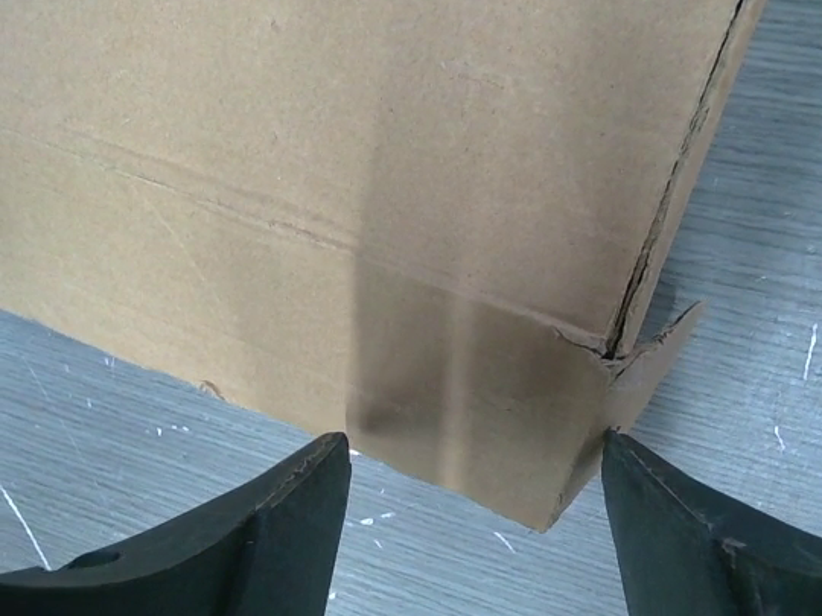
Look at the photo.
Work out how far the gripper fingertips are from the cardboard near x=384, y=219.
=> 2 inches, roughly.
